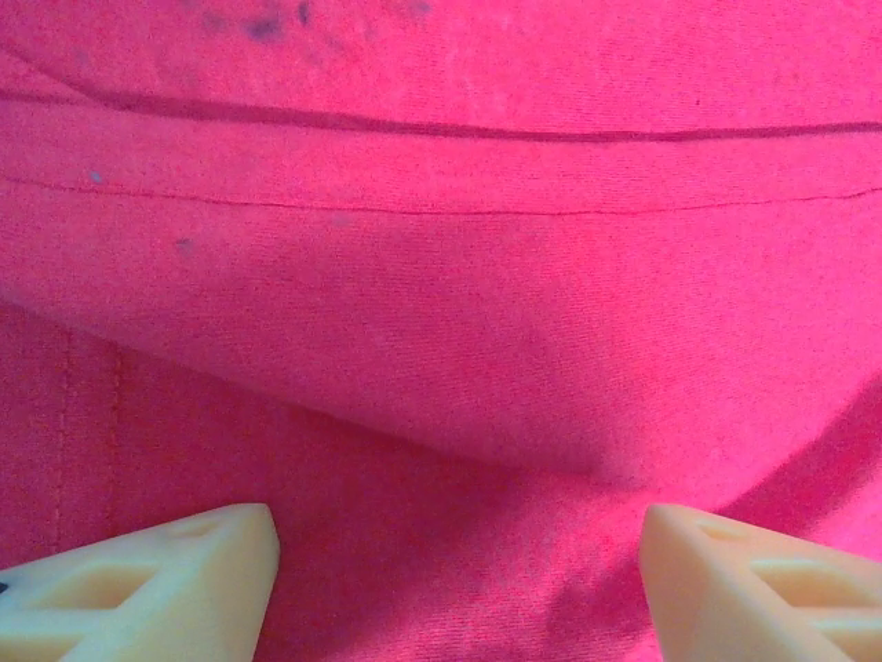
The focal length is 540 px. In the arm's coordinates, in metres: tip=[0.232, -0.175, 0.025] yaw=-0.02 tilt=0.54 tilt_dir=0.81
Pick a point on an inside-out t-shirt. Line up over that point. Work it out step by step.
Inside-out t-shirt: at (441, 275)
Spot straight below the gripper: (440, 519)
Offset right in the image: about -0.001 m
Offset up in the image: about 0.044 m
Image right, in the arm's axes = (cos(yaw), sin(yaw)) = (cos(-0.02), sin(-0.02)) = (1.000, -0.020)
Image up, in the arm's axes = (-sin(yaw), cos(yaw)) = (0.020, 1.000)
Move = offset right * image right + offset up * image up = -0.001 * (1.000, -0.020) + 0.044 * (0.020, 1.000) = (0.000, 0.044) m
New position = tip + move = (0.232, -0.175) + (0.000, 0.044) = (0.232, -0.131) m
Length of the move = sqrt(0.000^2 + 0.044^2) = 0.044 m
Lined up before moving (within 0.02 m)? 0.044 >= 0.02, so no
